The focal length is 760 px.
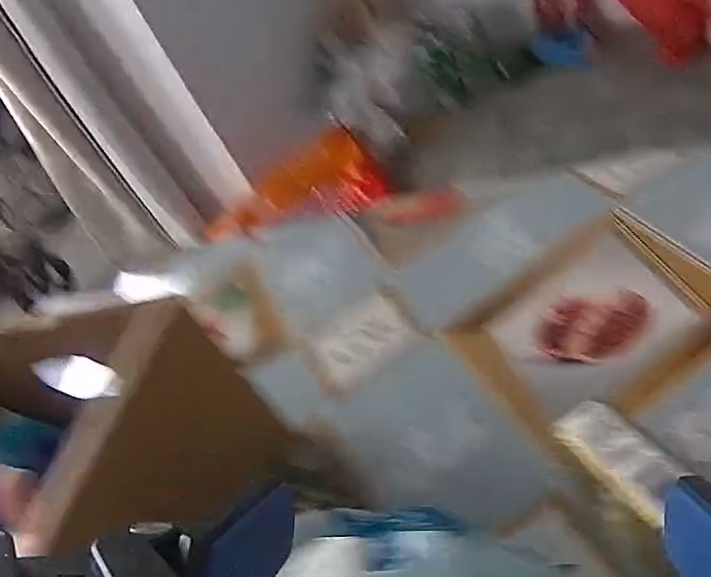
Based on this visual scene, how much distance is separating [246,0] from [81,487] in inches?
64.64

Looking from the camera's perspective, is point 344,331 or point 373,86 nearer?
point 344,331

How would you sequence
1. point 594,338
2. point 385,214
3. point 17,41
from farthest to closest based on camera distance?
point 17,41, point 385,214, point 594,338

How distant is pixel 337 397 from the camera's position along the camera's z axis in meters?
0.463

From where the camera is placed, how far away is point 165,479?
36.2 cm

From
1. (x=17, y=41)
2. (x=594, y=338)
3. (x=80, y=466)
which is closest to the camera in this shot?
(x=80, y=466)

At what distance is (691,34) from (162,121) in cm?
118.2

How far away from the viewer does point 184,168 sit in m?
1.787

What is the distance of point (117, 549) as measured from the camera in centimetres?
8.4

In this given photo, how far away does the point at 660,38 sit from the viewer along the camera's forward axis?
147.9 cm

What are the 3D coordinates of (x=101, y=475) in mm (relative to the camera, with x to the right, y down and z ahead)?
(-116, 82, 325)

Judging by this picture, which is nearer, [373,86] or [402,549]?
[402,549]

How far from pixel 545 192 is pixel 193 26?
4.329ft

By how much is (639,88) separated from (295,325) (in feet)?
3.986

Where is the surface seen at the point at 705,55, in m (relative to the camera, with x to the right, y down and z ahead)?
(0.723, -0.502, 1.456)

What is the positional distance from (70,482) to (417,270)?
0.914 feet

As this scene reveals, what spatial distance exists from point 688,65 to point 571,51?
11.32 inches

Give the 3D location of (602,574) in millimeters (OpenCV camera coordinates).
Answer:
(101, 120, 295)

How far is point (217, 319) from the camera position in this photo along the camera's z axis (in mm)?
600

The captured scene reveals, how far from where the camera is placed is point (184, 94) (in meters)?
1.627

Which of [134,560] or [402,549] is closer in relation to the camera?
[134,560]

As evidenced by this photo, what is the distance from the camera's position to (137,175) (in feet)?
5.706

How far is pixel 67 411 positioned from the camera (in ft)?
1.694
